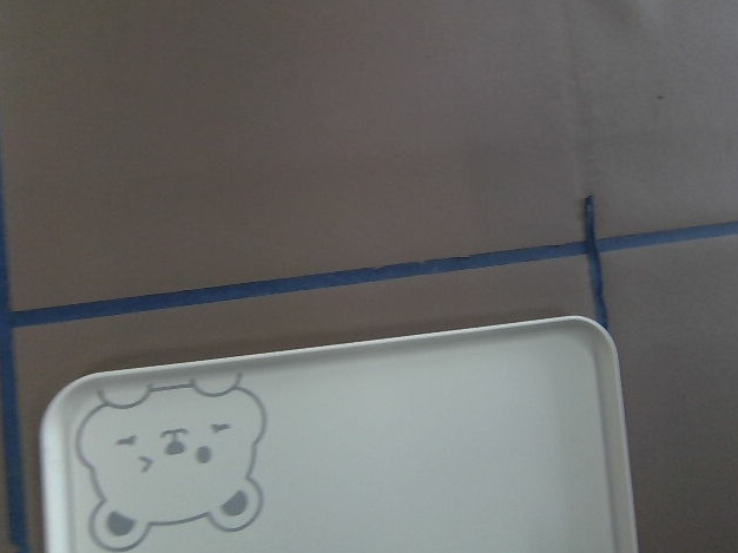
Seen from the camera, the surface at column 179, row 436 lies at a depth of 13.6 in.
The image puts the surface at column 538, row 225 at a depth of 16.1 in.
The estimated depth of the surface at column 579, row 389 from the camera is 15.8 in.
